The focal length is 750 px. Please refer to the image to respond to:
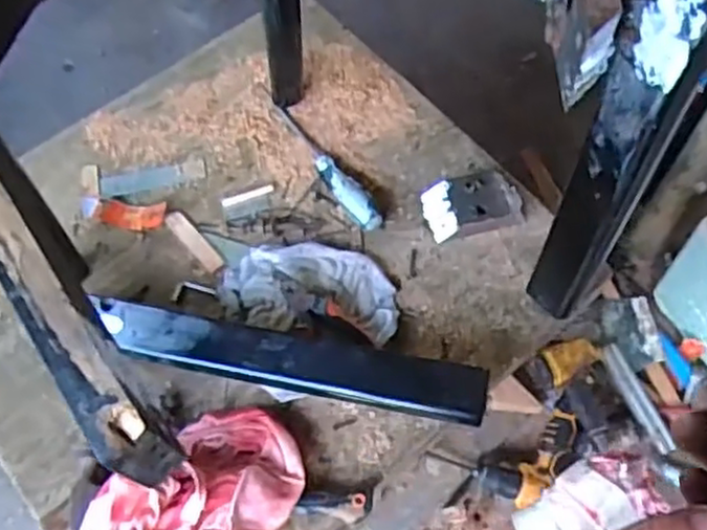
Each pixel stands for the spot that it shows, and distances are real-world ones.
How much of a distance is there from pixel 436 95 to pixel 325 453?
1.133m

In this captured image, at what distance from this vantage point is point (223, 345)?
2.338ft

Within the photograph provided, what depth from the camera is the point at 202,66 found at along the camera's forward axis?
0.953 meters

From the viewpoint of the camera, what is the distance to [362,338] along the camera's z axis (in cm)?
74.4

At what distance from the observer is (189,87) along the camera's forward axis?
3.066 feet

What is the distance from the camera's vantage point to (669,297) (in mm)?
1265

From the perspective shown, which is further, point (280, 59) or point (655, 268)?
point (655, 268)

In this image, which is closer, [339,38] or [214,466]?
[214,466]

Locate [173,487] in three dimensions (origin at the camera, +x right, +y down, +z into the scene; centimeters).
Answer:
(-15.4, 19.0, 64.5)

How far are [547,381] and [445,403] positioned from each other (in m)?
0.603

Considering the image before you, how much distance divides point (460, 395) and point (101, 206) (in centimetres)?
45.4

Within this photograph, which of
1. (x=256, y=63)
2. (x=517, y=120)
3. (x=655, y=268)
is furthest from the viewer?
(x=517, y=120)

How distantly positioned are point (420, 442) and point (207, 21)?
121.7 cm

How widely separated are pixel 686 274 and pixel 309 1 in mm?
746

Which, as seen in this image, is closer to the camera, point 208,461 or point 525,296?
point 208,461

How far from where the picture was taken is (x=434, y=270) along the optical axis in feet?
2.638

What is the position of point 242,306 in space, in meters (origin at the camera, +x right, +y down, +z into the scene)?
(-0.114, 0.043, 0.775)

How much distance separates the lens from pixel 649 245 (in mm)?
1335

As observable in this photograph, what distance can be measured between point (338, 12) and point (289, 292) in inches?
46.14

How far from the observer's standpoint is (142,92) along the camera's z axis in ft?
3.071

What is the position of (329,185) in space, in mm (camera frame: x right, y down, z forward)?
(-27, -89, 845)

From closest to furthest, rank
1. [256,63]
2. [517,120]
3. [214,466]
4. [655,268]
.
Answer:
[214,466] → [256,63] → [655,268] → [517,120]

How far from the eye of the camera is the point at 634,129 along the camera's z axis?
50.7cm
